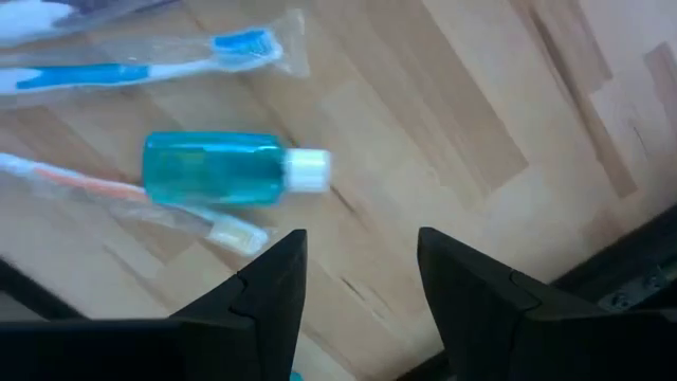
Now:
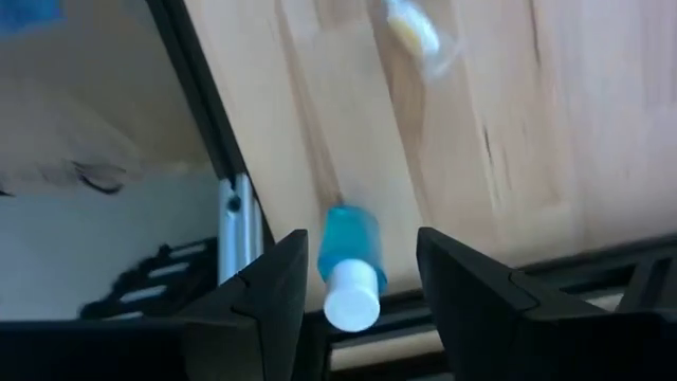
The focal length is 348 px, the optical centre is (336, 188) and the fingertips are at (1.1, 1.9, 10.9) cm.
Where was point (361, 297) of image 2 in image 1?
out of view
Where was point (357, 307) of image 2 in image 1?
out of view
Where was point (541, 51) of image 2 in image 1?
[353, 208]
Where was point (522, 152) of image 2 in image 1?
[383, 282]
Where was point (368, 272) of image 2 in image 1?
out of view
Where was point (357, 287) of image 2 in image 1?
out of view
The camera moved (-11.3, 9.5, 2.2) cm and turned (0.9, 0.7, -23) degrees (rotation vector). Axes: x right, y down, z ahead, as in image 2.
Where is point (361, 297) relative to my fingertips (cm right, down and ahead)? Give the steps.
Same point in image 1: out of view, so can't triangulate
Estimated depth ~ 15.1 cm
Right of the camera = (x - centre x) * depth / focal length = (361 - 336) * 15.1 / 348 = 1.1 cm
Down from the camera = (y - centre y) * depth / focal length = (297 - 188) * 15.1 / 348 = 4.7 cm
Offset = (right, down, depth) - fingertips = (1.1, 4.7, 15.1) - (1.1, 1.9, 10.9) = (0.0, 2.8, 4.2) cm
Is that point where the fingertips would close? no
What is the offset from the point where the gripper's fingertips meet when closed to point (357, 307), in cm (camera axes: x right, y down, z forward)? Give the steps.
Same point in image 1: out of view, so can't triangulate
Estimated depth ~ 15.2 cm
Right of the camera = (x - centre x) * depth / focal length = (357 - 336) * 15.2 / 348 = 0.9 cm
Down from the camera = (y - centre y) * depth / focal length = (307 - 188) * 15.2 / 348 = 5.2 cm
Offset = (right, down, depth) - fingertips = (0.9, 5.2, 15.2) - (1.1, 1.9, 10.9) = (-0.2, 3.3, 4.3) cm
Is that point where the fingertips would close? no
